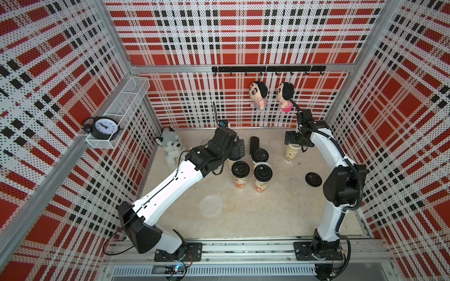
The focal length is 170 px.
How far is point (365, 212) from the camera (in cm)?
89.1
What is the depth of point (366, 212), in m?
0.88
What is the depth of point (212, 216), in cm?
85.5
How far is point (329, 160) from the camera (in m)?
0.57
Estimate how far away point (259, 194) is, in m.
0.91
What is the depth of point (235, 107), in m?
1.16
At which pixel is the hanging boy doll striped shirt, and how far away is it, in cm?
(258, 91), 92.9 cm
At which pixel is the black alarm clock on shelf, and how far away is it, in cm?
(106, 128), 65.2 cm
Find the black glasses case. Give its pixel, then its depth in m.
(254, 141), 1.137 m
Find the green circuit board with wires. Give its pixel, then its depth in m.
(178, 268), 0.704 m
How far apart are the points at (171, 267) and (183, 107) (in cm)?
87.9
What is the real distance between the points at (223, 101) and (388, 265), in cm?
114.1
